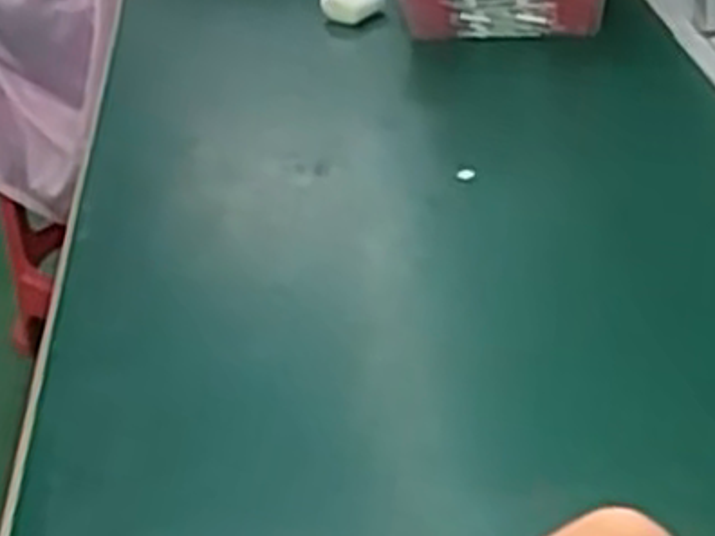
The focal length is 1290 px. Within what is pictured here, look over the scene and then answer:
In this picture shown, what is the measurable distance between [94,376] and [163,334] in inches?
1.67

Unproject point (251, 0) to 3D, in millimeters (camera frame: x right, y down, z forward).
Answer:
(-88, -225, 1096)

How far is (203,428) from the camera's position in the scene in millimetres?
602

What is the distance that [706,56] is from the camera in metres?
0.842

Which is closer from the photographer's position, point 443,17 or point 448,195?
point 448,195

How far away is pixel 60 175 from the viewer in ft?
5.580

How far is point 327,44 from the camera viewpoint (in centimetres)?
93.8

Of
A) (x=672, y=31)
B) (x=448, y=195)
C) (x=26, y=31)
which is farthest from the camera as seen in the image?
(x=26, y=31)

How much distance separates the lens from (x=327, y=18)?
0.961m

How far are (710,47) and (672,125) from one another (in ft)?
0.393

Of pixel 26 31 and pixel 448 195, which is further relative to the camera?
pixel 26 31

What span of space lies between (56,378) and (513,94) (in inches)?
13.76

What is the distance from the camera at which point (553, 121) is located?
0.790 metres

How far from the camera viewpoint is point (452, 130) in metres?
0.805

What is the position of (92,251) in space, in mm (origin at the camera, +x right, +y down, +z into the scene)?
(-137, -10, 712)

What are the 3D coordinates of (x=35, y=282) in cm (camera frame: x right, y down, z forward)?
(-43.9, 1.6, 188.1)

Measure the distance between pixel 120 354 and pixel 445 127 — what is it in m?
0.269

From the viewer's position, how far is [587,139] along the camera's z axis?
2.512 ft

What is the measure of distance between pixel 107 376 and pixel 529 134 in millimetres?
296

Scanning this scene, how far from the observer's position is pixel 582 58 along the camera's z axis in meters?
0.851

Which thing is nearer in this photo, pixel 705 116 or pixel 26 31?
pixel 705 116

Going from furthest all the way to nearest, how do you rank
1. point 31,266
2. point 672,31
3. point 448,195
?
point 31,266 → point 672,31 → point 448,195

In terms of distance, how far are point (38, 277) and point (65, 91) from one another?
1.158 ft
